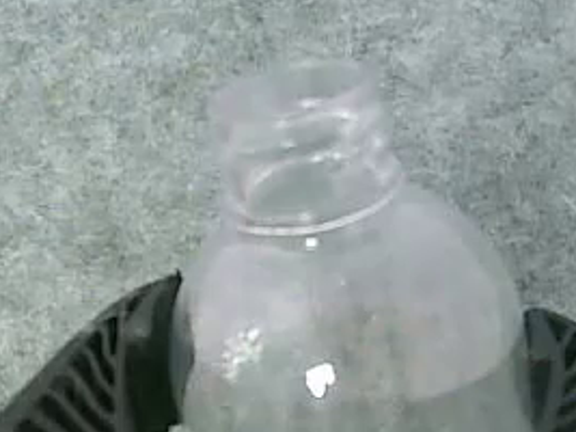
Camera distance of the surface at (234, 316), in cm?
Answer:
The depth is 12.8 centimeters.
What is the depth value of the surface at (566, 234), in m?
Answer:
Roughly 0.222 meters.
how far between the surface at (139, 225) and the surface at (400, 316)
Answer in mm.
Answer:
The distance is about 119 millimeters.
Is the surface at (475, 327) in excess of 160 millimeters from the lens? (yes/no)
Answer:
No
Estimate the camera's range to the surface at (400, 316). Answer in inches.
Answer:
It's 4.9 inches away.
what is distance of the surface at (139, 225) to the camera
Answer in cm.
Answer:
23.3 centimeters from the camera.
